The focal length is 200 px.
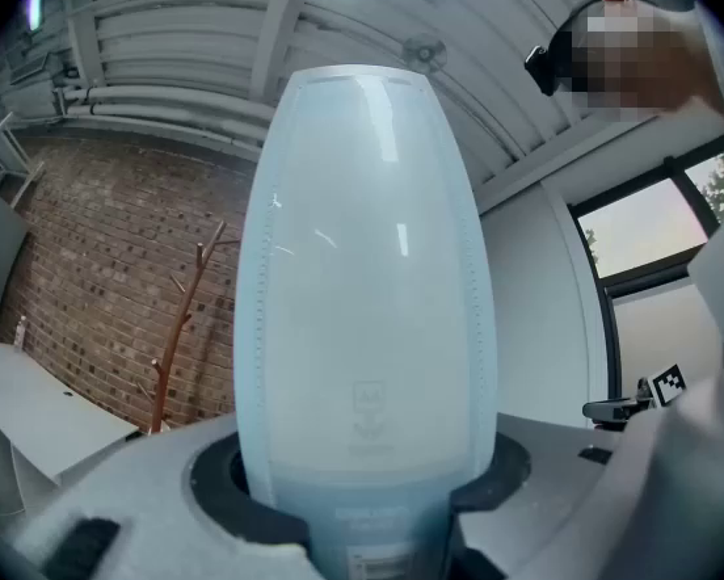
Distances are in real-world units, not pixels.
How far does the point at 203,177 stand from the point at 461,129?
1.849m

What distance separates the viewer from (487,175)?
140.7 centimetres

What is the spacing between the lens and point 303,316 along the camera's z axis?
0.216ft

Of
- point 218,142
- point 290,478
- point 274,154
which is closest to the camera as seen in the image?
point 290,478

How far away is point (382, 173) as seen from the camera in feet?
0.261

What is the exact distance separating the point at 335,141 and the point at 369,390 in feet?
0.353

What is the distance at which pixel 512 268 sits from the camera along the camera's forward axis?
1.234 m

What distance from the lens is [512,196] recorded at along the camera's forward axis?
1.334 metres

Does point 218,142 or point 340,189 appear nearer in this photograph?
point 340,189

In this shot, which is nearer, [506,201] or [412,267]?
[412,267]

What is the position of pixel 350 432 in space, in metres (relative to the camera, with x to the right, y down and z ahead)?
(-0.004, 0.049, 0.058)

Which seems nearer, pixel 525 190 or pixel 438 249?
pixel 438 249

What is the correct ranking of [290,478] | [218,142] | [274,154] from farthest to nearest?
[218,142] → [274,154] → [290,478]

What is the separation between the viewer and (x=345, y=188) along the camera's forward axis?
0.253ft

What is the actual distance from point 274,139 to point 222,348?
1.134m

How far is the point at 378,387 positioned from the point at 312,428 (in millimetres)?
27

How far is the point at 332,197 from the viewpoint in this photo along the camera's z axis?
0.076 metres

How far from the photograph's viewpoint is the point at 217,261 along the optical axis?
3.272ft

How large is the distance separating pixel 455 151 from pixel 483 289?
71mm

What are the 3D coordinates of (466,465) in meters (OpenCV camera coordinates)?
(0.041, 0.069, 0.056)

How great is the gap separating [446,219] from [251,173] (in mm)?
1676

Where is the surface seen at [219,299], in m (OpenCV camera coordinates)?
(-0.783, 0.045, 0.955)

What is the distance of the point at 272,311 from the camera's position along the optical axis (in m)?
0.065
